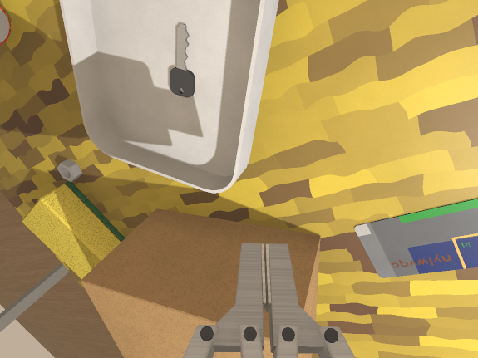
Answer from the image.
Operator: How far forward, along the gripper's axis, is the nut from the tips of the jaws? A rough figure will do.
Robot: 14 cm
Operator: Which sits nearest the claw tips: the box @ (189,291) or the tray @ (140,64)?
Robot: the box
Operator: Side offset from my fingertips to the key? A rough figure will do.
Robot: left 5 cm
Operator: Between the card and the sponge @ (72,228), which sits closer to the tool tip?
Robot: the card
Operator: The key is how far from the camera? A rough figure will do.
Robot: 19 cm
